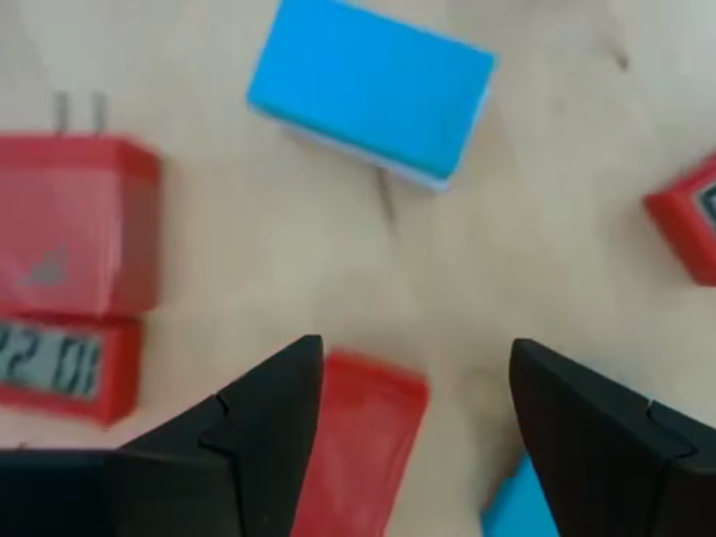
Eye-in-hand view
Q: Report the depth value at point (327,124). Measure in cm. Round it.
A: Approximately 13 cm
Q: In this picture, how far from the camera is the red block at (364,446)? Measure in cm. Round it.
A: Approximately 15 cm
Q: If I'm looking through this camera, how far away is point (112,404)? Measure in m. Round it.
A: Approximately 0.16 m
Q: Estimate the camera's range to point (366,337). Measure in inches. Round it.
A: Approximately 7 in
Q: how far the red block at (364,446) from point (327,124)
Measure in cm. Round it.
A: Approximately 10 cm
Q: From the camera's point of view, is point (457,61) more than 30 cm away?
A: Nope
